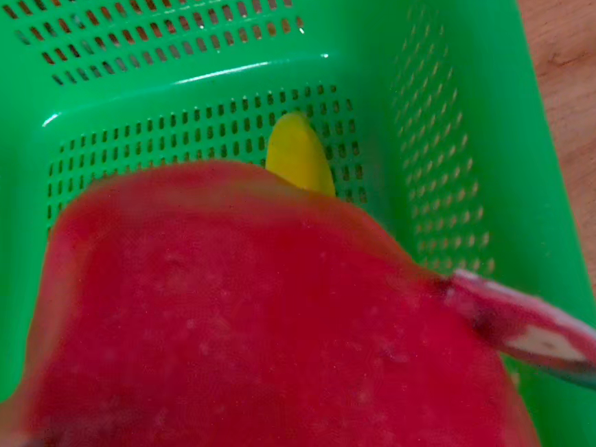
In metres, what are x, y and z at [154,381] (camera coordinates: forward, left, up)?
(0.061, 0.019, -0.020)

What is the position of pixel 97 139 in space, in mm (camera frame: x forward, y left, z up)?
(258, 105, 40)

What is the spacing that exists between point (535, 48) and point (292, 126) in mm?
127

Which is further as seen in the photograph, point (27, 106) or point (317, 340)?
point (27, 106)

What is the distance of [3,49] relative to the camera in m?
0.23

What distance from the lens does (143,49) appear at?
9.41 inches

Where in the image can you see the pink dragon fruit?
(287, 412)

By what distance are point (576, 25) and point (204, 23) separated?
0.18m

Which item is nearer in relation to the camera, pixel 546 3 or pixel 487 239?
pixel 487 239

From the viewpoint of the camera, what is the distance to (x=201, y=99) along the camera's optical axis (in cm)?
25.1

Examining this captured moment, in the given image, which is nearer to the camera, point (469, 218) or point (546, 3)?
point (469, 218)

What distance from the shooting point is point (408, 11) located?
0.600 feet

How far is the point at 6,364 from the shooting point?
8.85 inches

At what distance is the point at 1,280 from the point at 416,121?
20.8cm

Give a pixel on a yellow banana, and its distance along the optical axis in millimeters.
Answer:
(297, 154), 207 millimeters

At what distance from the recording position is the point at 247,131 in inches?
9.51

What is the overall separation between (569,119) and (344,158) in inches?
4.25

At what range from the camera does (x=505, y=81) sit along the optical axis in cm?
12.3

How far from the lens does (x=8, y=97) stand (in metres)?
0.25
